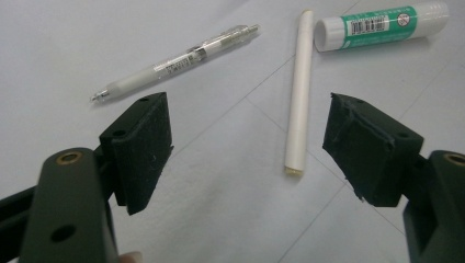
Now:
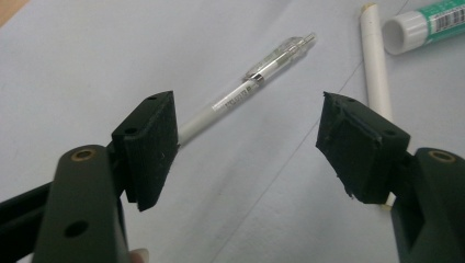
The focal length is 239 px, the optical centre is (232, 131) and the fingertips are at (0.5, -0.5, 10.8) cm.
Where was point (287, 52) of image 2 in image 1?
[232, 35]
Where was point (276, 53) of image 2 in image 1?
[222, 34]
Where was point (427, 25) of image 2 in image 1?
[344, 27]
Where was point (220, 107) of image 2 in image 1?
[161, 69]
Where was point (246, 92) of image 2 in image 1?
[187, 61]
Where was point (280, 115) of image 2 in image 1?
[214, 86]
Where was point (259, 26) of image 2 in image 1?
[215, 15]
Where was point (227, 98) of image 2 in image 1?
[170, 63]
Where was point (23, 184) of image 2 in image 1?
out of view
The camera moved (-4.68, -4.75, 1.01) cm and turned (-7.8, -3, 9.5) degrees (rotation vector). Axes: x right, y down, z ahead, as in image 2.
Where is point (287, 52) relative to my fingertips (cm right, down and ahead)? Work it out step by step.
In image 1: (232, 35)
Lens distortion: small
Without the rotation = (232, 35) rotated by (7.8, 3, -9.5) degrees = (225, -5)
Shift in x = 225 - 287 = -62 px
Pixels from centre = 225 - 232 = -7 px
Depth = (focal length · move right - pixels from centre · move ahead) / shift = (239 · (-4.68) - (-7) · 1.01) / (-62) = (-1118.52 - (-7.07)) / (-62) = -1111.45 / (-62) = 17.9 cm
Right of the camera = (x - centre x) · depth / focal length = (287 - 232) · 17.9 / 239 = 4.1 cm
Down from the camera = (y - centre y) · depth / focal length = (52 - 131) · 17.9 / 239 = -5.9 cm
Offset = (right, down, depth) - fingertips = (4.1, -5.9, 17.9) - (0.5, -0.5, 10.8) = (3.6, -5.4, 7.1) cm
Between the fingers? no
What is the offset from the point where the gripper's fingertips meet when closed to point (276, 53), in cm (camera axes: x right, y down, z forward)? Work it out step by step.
In image 1: (222, 34)
Lens distortion: small
Without the rotation = (222, 34) rotated by (7.8, 3, -9.5) degrees = (215, -4)
Shift in x = 215 - 276 = -61 px
Pixels from centre = 215 - 232 = -17 px
Depth = (focal length · move right - pixels from centre · move ahead) / shift = (239 · (-4.68) - (-17) · 1.01) / (-61) = (-1118.52 - (-17.17)) / (-61) = -1101.35 / (-61) = 18.1 cm
Right of the camera ≈ 3.4 cm
Down from the camera ≈ -6.0 cm
Offset = (right, down, depth) - fingertips = (3.4, -6.0, 18.1) - (0.5, -0.5, 10.8) = (2.9, -5.5, 7.3) cm
Between the fingers? no
